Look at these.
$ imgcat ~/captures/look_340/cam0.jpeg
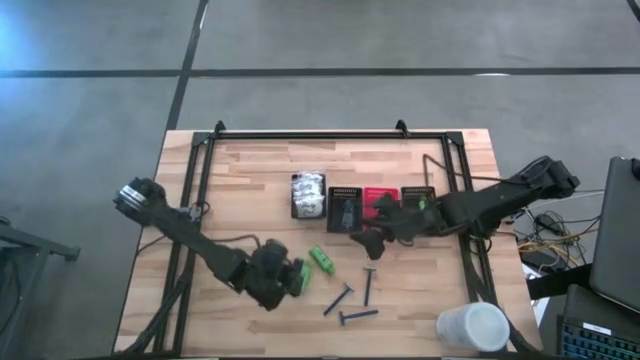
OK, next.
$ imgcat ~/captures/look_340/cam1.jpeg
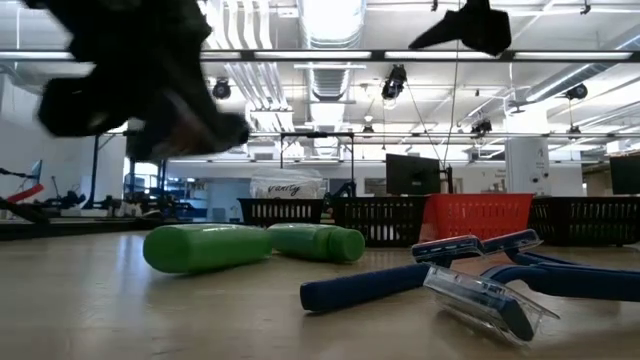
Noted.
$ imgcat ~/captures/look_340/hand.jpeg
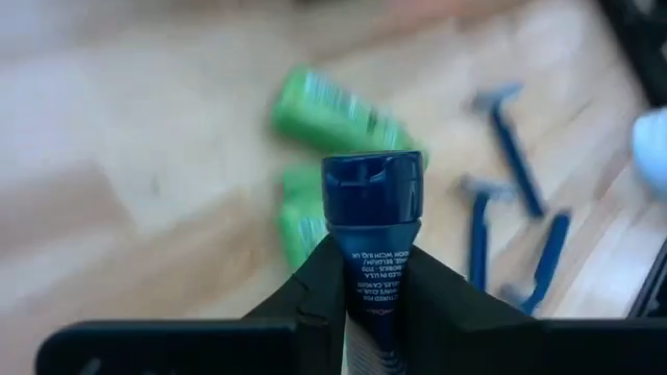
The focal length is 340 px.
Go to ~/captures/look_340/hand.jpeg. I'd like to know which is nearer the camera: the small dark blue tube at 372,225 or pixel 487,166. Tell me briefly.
The small dark blue tube at 372,225 is the nearer one.
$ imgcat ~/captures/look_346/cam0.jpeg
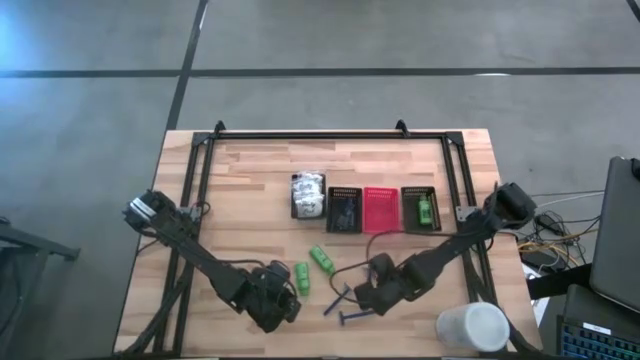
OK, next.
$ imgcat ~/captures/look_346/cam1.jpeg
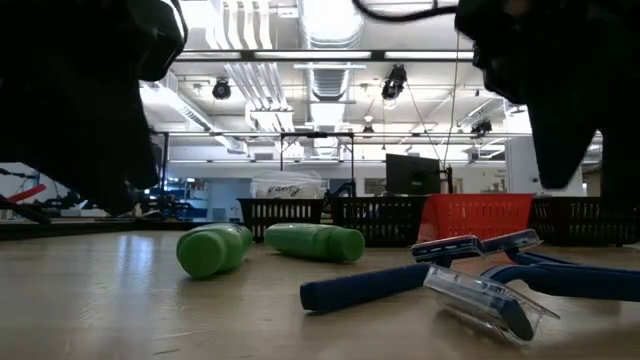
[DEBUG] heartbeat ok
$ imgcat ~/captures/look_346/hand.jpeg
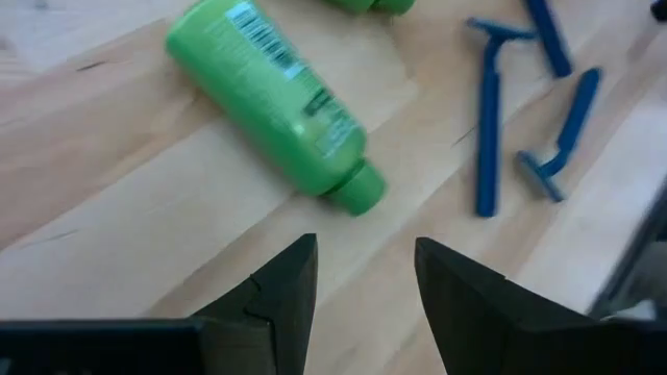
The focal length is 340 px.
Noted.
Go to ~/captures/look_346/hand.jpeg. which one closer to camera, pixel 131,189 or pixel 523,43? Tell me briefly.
That's pixel 131,189.
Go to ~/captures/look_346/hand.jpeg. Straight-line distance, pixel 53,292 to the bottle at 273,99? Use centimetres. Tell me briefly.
About 9.8 centimetres apart.
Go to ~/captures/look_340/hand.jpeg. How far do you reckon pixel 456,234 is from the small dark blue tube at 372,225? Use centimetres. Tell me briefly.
They're about 17.6 centimetres apart.
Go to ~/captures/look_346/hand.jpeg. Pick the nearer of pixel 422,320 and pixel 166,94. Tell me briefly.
Closer: pixel 166,94
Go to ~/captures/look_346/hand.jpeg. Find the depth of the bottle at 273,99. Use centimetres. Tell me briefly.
It's roughly 11.9 centimetres from the lens.
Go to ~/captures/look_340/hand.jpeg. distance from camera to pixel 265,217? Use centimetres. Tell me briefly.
Roughly 17.9 centimetres.
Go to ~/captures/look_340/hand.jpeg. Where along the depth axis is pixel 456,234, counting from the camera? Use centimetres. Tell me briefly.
Somewhere near 23.8 centimetres.
